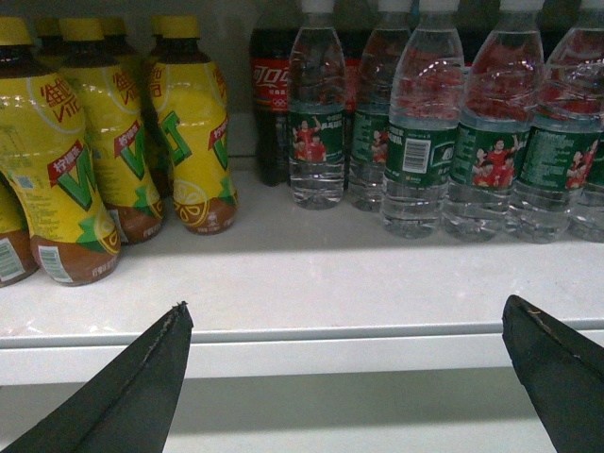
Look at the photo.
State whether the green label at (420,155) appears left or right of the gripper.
right
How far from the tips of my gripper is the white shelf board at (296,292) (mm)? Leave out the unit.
223
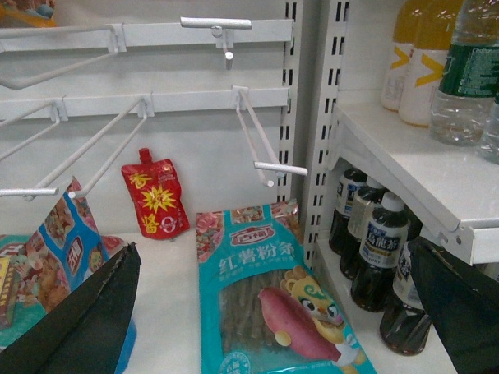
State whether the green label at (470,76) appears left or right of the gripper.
right
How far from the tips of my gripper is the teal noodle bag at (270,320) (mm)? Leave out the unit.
351
